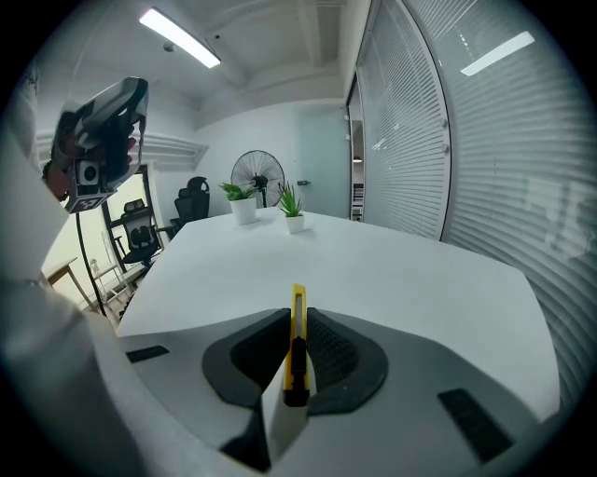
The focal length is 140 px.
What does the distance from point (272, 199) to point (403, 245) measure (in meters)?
1.64

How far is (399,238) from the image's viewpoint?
296 millimetres

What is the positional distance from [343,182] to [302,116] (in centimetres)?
125.9

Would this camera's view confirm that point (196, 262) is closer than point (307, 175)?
Yes

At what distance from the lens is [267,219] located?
0.58m

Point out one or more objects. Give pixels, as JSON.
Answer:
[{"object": "knife", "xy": [296, 339]}]

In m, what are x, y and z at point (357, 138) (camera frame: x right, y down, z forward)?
(0.898, -1.635, 1.899)

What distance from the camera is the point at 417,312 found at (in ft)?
0.37

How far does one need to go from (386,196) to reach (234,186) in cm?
95.0

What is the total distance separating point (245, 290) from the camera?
0.17 meters

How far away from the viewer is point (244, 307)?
14.3 cm

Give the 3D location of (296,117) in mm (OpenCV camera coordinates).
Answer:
(-93, -1951, 1841)

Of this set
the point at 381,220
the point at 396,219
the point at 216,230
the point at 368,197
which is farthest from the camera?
the point at 368,197

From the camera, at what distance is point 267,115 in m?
1.87

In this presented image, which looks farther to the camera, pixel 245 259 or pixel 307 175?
pixel 307 175

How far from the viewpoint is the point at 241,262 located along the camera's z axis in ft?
0.80

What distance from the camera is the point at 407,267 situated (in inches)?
7.48

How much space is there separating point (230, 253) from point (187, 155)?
3364 millimetres
